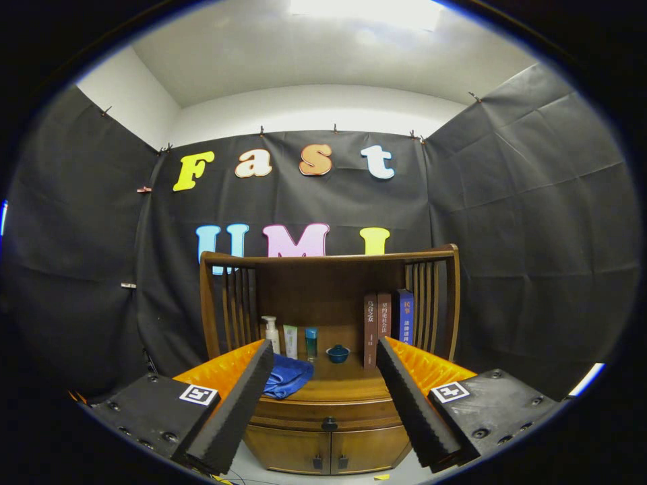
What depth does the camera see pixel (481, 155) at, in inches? Roughly 31.8 inches
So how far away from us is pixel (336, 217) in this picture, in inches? Roughly 42.9 inches
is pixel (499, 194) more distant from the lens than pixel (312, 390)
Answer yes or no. Yes
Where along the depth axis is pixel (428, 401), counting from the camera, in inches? Roughly 2.3 inches
